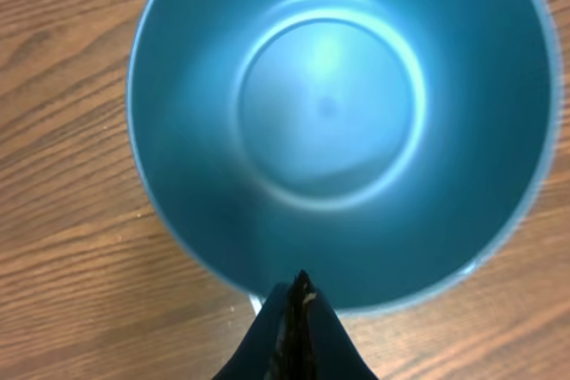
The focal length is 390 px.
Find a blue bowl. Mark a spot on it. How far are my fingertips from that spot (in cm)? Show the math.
Where the fingertips would meet: at (298, 303), depth ≈ 9.5 cm
Blue bowl: at (344, 98), depth ≈ 22.7 cm
Ahead = object depth - fingertip depth = 22.7 - 9.5 = 13.2 cm
Right of the fingertips ≈ 2.6 cm
Down from the fingertips ≈ -7.3 cm
Distance = √(ahead² + right² + down²) = √(13.2² + 2.6² + (-7.3)²) = 15.3 cm
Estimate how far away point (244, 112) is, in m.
0.222
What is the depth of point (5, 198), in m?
0.238
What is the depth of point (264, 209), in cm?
22.0
